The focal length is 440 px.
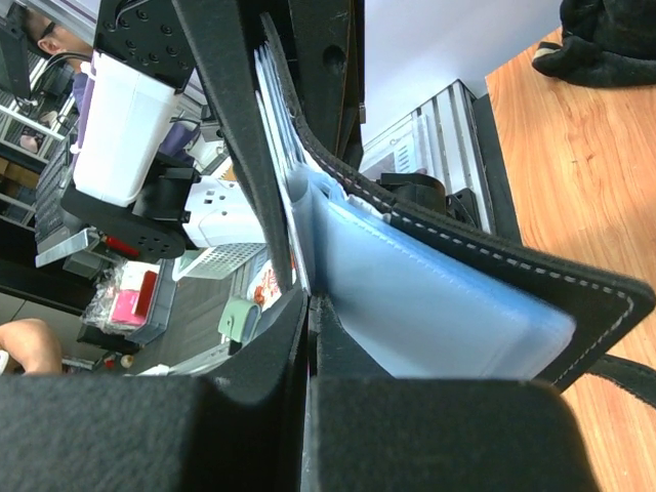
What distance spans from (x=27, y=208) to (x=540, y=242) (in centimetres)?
477.8

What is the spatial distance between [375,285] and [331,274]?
0.047 ft

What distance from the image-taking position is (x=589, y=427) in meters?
0.35

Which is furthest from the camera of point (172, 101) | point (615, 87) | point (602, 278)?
point (615, 87)

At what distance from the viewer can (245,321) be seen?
0.79 metres

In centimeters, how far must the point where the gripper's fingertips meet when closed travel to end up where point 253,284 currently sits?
73.3

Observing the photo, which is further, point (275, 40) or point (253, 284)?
point (253, 284)

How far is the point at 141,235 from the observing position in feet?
1.42

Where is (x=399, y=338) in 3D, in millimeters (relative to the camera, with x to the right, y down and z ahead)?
(20, 26, 125)

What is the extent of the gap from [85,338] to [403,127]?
149.10 inches

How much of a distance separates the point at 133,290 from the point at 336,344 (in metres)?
3.77

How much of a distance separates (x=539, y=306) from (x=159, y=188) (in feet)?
1.36

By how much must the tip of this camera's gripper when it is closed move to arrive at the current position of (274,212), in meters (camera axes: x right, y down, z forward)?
(-0.015, -0.031, 0.011)

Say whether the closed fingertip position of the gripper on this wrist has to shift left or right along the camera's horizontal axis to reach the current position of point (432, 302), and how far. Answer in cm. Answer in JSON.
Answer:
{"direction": "right", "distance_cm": 3.1}

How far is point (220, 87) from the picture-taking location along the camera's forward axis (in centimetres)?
15.3

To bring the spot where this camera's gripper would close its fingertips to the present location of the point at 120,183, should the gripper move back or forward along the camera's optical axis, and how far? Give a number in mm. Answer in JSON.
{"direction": "forward", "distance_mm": 237}

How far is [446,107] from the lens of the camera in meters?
0.66

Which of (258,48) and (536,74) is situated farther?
(536,74)

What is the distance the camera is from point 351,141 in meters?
0.20

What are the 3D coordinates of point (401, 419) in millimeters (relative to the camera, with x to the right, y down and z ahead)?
(5, 13, 32)

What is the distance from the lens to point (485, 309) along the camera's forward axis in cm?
10.3

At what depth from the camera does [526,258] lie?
97mm

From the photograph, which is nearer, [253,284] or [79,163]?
[79,163]

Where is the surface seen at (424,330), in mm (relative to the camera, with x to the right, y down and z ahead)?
(26, 23, 117)

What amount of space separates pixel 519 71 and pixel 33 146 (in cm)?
441.5

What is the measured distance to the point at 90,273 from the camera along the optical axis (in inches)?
175.42

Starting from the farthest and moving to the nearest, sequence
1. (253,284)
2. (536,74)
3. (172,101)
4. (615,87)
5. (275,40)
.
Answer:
(253,284) → (536,74) → (615,87) → (172,101) → (275,40)
